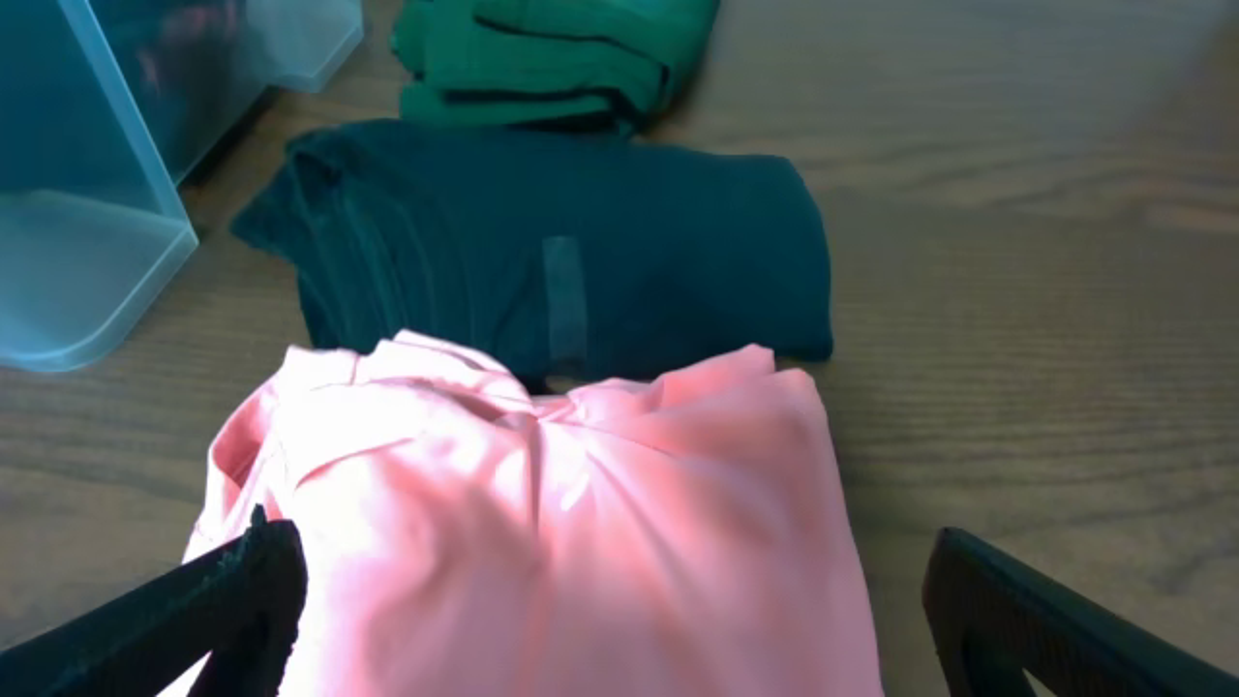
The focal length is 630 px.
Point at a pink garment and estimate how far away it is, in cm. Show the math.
Pixel: (560, 523)
Opposite edges: (200, 514), (846, 514)
Apparent size = 846 − 200 = 646 px
True size ≈ 17.7 cm
Distance from the camera = focal length × true size / apparent size = 630 × 17.7 / 646 = 17.3 cm
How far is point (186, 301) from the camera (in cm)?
23.4
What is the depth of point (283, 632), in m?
0.090
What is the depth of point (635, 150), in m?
0.258
